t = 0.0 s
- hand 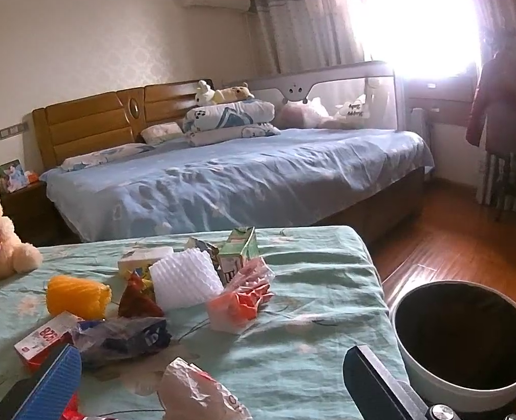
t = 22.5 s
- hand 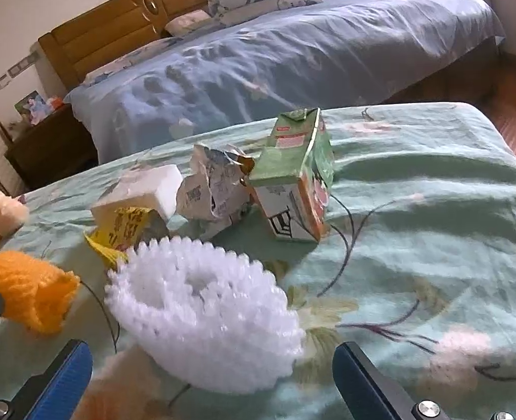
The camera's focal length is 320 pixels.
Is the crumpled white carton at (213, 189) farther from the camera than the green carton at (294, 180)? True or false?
true
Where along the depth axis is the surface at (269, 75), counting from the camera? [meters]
0.5 metres
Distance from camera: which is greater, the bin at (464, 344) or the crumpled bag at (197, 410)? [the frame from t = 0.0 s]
the bin
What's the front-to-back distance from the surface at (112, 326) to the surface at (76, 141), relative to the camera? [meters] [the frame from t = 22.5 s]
1.6 metres
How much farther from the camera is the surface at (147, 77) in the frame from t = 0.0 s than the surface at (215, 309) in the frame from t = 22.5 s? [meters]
2.5 metres
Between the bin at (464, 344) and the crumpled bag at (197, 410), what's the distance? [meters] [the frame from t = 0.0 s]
0.4 metres
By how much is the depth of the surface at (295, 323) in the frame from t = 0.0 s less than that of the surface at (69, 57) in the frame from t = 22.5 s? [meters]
1.5 metres
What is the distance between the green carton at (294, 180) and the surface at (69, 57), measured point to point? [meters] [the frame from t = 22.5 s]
2.4 metres
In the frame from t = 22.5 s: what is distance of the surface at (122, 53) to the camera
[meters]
2.0 metres
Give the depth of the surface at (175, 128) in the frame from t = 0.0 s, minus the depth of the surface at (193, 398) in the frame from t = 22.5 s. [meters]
2.5 metres
